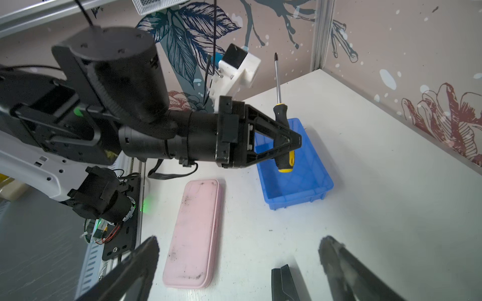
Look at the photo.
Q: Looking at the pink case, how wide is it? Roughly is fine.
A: Approx. 0.09 m.
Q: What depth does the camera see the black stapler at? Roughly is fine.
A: Approx. 0.27 m.
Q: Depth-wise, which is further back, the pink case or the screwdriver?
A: The pink case.
